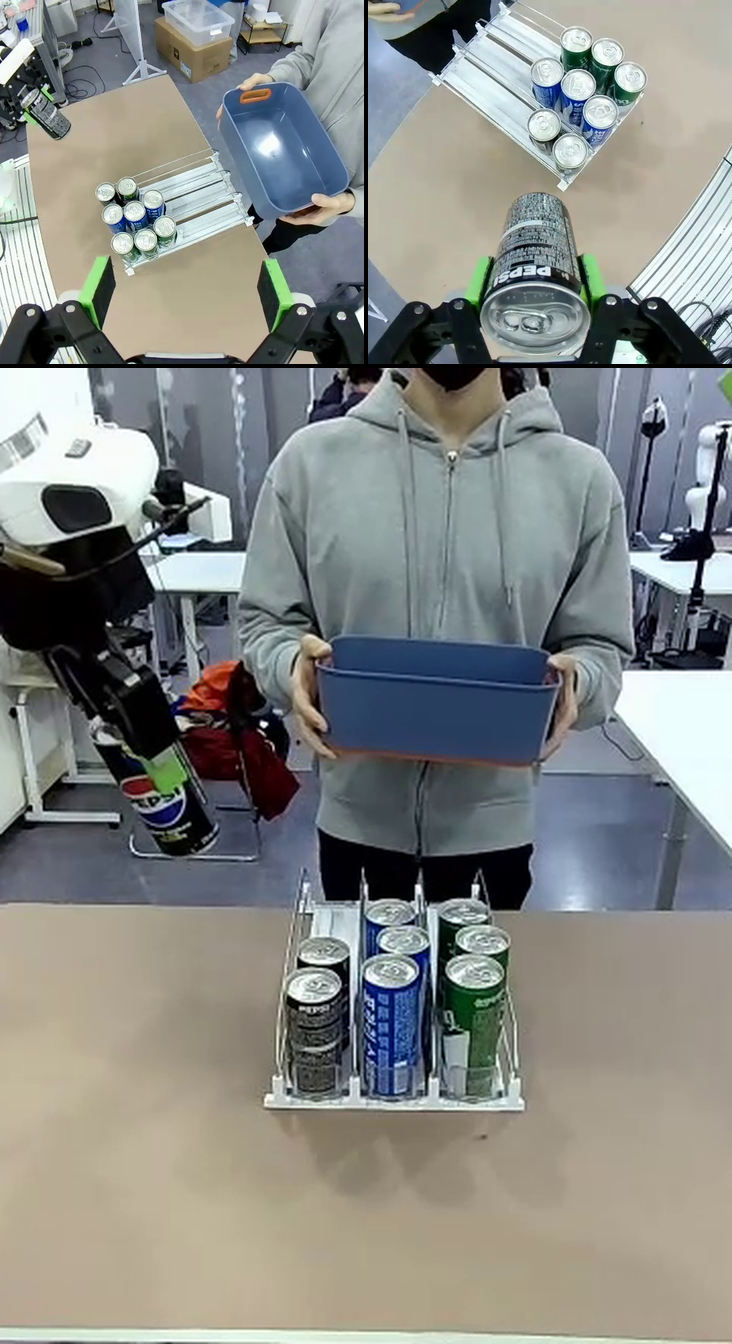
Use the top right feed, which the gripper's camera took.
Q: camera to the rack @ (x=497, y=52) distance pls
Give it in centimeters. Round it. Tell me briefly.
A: The depth of the rack @ (x=497, y=52) is 54 cm.
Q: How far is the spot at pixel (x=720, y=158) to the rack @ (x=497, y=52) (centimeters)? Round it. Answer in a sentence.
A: The distance separating the spot at pixel (x=720, y=158) and the rack @ (x=497, y=52) is roughly 53 cm.
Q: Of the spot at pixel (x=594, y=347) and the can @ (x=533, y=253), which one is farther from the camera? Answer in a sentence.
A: In terms of distance to the camera, between the can @ (x=533, y=253) and the spot at pixel (x=594, y=347) the larger belongs to the can @ (x=533, y=253).
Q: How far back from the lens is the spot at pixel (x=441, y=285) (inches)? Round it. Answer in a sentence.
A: The spot at pixel (x=441, y=285) appears at a camera distance of 20 in.
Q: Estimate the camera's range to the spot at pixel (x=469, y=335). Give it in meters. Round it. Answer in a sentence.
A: In this image, the depth of the spot at pixel (x=469, y=335) is roughly 0.08 m.
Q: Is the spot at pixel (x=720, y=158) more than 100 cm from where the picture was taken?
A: no
